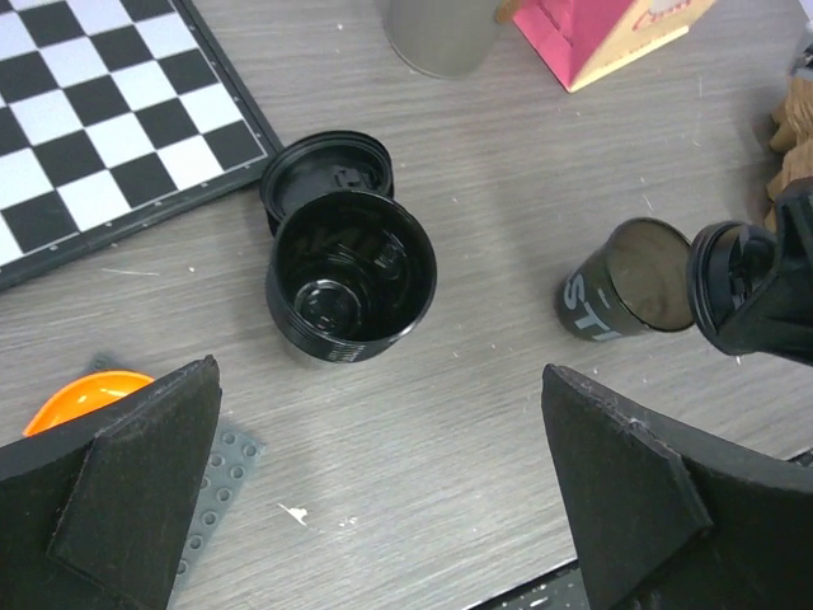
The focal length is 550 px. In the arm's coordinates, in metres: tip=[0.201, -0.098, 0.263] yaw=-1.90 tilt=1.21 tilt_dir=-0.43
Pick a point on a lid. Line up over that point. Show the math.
Lid: at (338, 159)
Where the gripper would land: (287, 447)
Error right in the picture ≈ 0.018 m
Error up in the picture ≈ 0.193 m
Picture right, in the arm's axes = (cos(yaw), sin(yaw)) = (cos(-1.90), sin(-1.90)) = (-0.323, -0.946)
Picture up, in the arm's axes = (-sin(yaw), cos(yaw)) = (0.946, -0.323)
Move = error right × picture right + error up × picture up = 0.018 × (-0.323, -0.946) + 0.193 × (0.946, -0.323) = (0.177, -0.079) m
New position = tip + move = (0.201, -0.098) + (0.177, -0.079) = (0.378, -0.177) m
Length of the move = √(0.177² + (-0.079)²) = 0.194 m
Lined up before moving (within 0.02 m)? 0.194 ≥ 0.02, so no
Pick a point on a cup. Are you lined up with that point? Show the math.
Cup: at (623, 298)
Where the gripper would land: (287, 447)
Error right in the picture ≈ 0.215 m
Error up in the picture ≈ 0.098 m
Picture right, in the arm's axes = (cos(yaw), sin(yaw)) = (cos(-1.90), sin(-1.90)) = (-0.323, -0.946)
Picture up, in the arm's axes = (-sin(yaw), cos(yaw)) = (0.946, -0.323)
Move = error right × picture right + error up × picture up = 0.215 × (-0.323, -0.946) + 0.098 × (0.946, -0.323) = (0.023, -0.235) m
New position = tip + move = (0.201, -0.098) + (0.023, -0.235) = (0.224, -0.333) m
Length of the move = √(0.023² + (-0.235)²) = 0.236 m
Lined up (within 0.02 m)? 0.236 ≥ 0.02, so no
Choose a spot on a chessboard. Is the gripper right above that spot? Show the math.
Chessboard: at (57, 121)
Where the gripper would land: (287, 447)
Error right in the picture ≈ -0.176 m
Error up in the picture ≈ 0.217 m
Picture right, in the arm's axes = (cos(yaw), sin(yaw)) = (cos(-1.90), sin(-1.90)) = (-0.323, -0.946)
Picture up, in the arm's axes = (-sin(yaw), cos(yaw)) = (0.946, -0.323)
Move = error right × picture right + error up × picture up = -0.176 × (-0.323, -0.946) + 0.217 × (0.946, -0.323) = (0.262, 0.096) m
New position = tip + move = (0.201, -0.098) + (0.262, 0.096) = (0.463, -0.002) m
Length of the move = √(0.262² + 0.096²) = 0.279 m
Lined up (within 0.02 m)? 0.279 ≥ 0.02, so no
